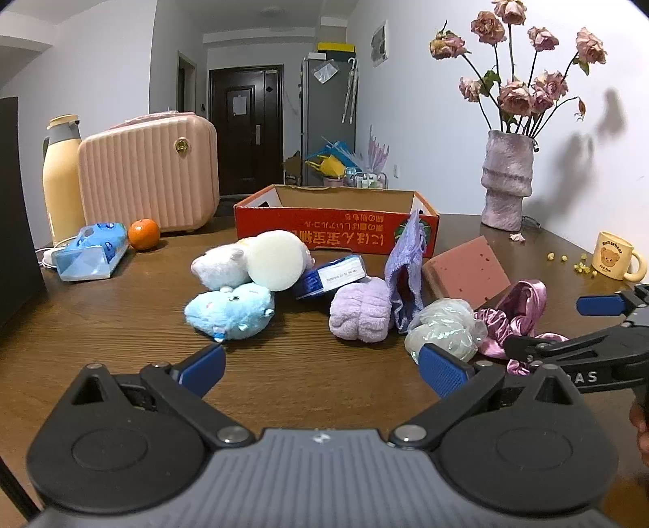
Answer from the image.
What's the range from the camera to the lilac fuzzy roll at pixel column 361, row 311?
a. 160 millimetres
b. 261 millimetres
b

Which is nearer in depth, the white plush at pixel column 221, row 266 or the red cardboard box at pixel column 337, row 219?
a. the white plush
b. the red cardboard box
a

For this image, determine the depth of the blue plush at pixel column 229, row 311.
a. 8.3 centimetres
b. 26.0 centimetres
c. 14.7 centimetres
b

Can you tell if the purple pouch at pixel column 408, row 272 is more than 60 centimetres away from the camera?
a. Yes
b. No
b

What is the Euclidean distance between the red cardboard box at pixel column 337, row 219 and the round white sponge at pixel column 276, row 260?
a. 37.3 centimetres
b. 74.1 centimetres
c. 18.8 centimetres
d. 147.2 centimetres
c

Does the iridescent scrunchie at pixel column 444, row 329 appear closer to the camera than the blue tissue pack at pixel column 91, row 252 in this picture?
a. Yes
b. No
a

